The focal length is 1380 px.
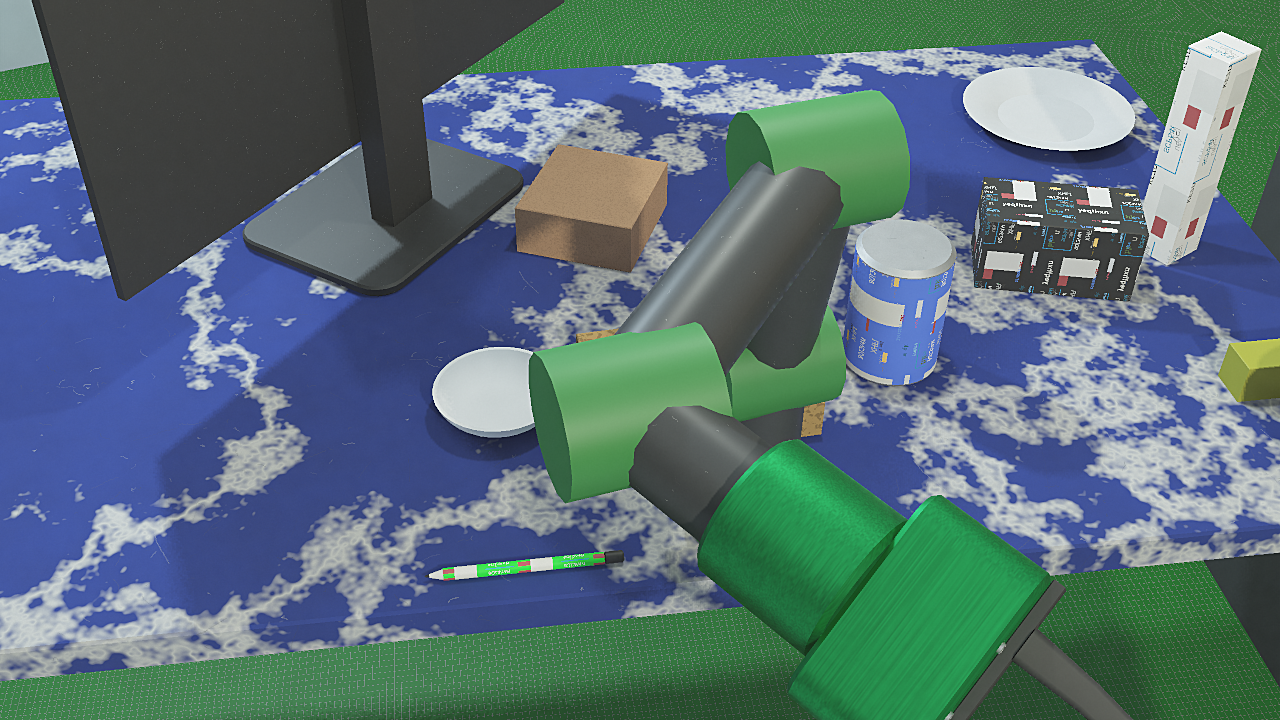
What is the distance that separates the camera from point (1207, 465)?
100.1 cm

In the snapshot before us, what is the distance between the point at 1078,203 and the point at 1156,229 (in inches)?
3.69

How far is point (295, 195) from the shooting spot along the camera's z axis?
1.247 m

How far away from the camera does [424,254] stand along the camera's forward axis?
3.865ft

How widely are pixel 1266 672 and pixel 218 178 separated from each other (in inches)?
57.03

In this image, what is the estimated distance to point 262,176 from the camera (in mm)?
1078

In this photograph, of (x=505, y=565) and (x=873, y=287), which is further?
(x=873, y=287)

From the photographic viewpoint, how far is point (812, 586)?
55.2 centimetres

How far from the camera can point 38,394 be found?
104.9cm

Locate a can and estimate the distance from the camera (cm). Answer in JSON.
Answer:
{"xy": [897, 301], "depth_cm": 101.0}

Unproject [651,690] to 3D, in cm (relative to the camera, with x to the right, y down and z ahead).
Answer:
(1.5, 41.8, 174.5)

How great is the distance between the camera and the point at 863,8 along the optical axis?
10.690 feet

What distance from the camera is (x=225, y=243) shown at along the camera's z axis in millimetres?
1205

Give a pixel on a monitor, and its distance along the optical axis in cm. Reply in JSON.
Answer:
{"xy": [270, 117], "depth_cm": 106.3}

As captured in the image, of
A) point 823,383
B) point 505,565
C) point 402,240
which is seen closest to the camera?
point 823,383

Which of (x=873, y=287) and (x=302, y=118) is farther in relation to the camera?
(x=302, y=118)

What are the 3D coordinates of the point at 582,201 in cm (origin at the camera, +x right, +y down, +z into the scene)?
(-4.9, -13.5, 117.8)

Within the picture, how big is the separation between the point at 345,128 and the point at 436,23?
136mm

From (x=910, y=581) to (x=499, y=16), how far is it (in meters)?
0.878
